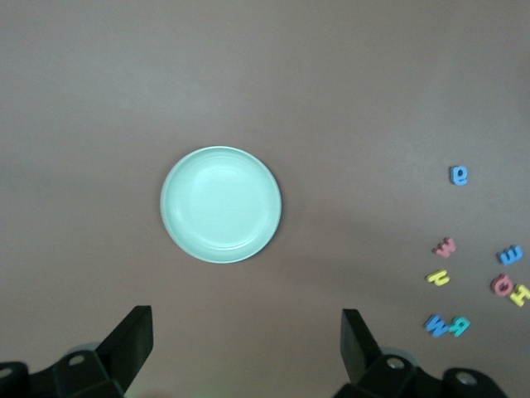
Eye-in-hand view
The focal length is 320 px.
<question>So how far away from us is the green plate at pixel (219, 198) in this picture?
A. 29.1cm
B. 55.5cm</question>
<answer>B</answer>
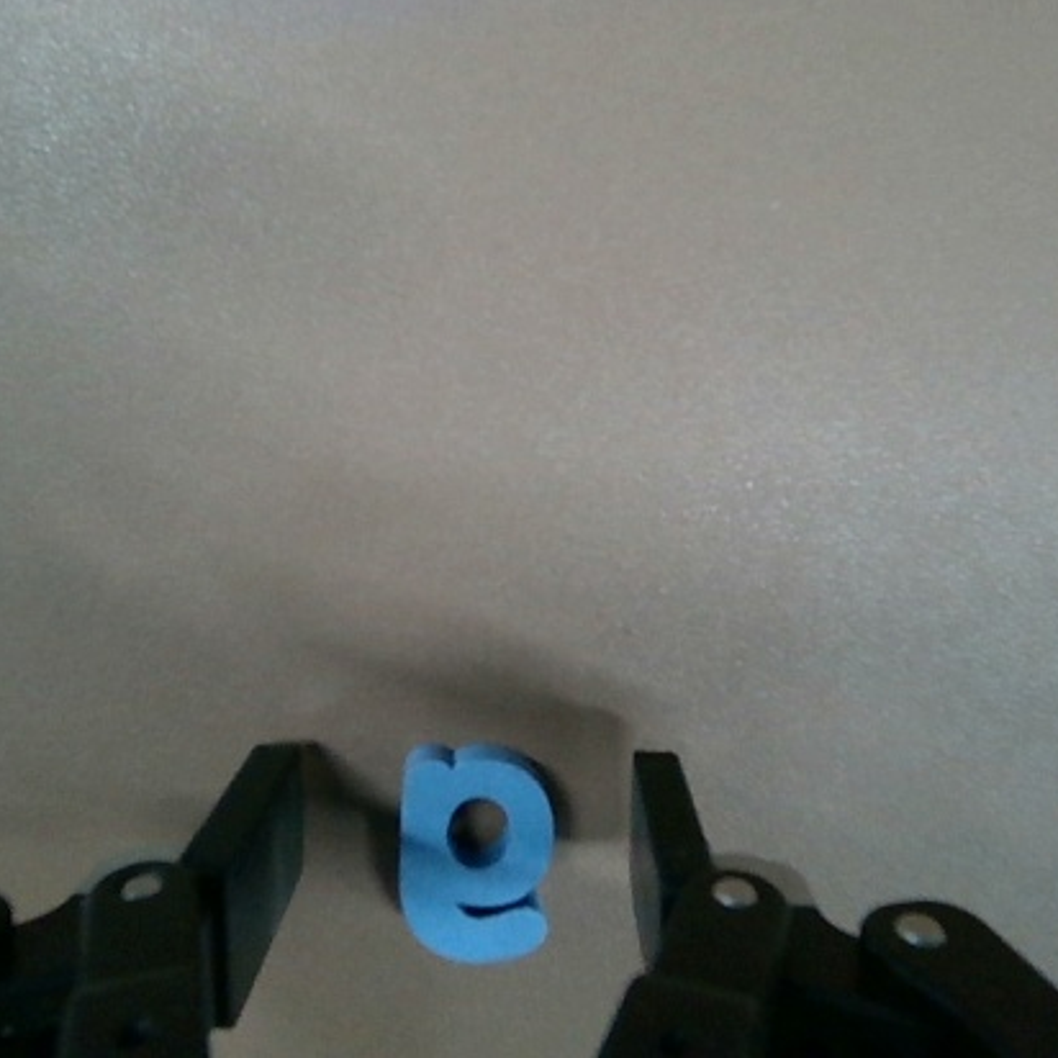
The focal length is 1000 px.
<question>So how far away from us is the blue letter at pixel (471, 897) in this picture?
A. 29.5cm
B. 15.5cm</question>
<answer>B</answer>
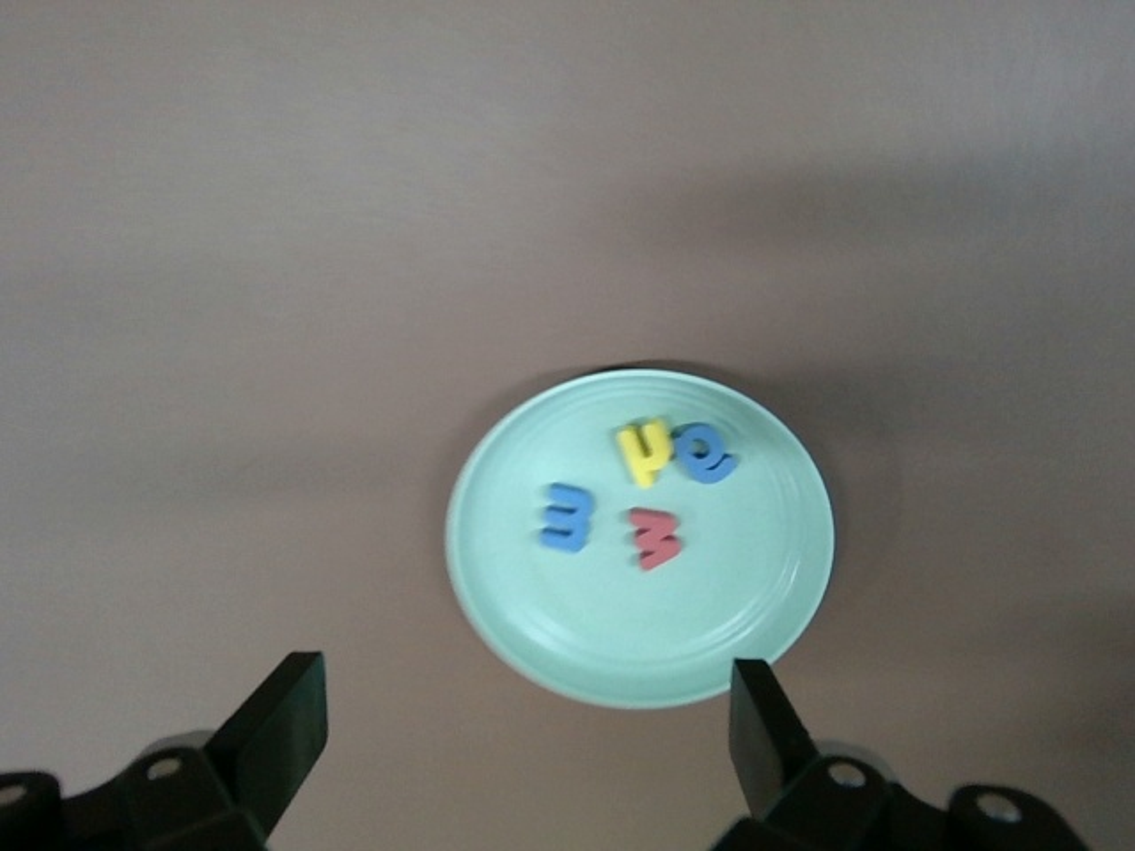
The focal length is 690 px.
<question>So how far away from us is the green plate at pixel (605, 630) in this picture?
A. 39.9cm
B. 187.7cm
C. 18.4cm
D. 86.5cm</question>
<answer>A</answer>
